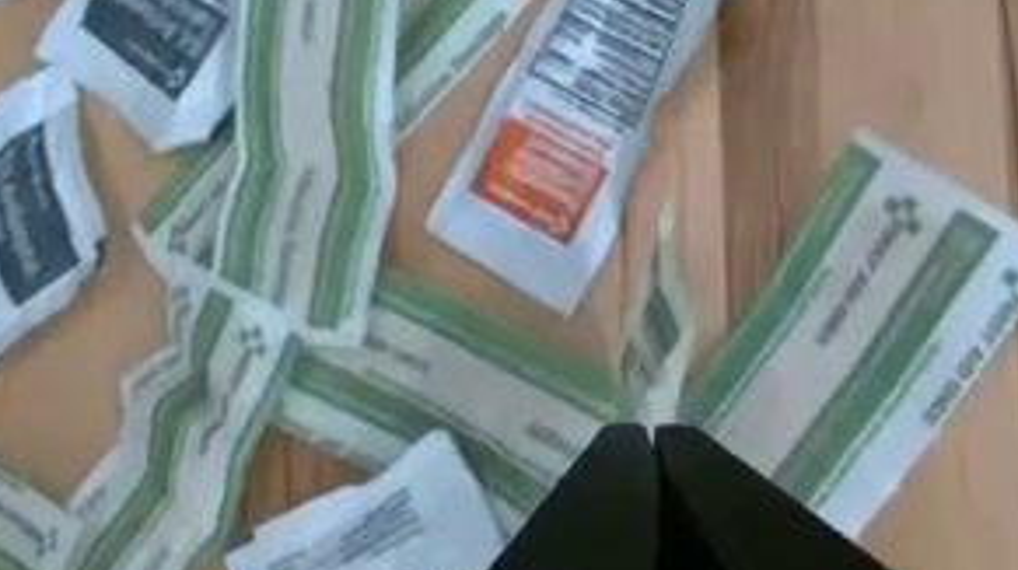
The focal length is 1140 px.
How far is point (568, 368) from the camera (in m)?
0.19
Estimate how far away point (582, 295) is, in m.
0.19
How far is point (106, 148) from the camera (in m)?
0.23
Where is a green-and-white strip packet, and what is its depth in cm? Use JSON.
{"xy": [911, 271], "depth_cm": 17.4}
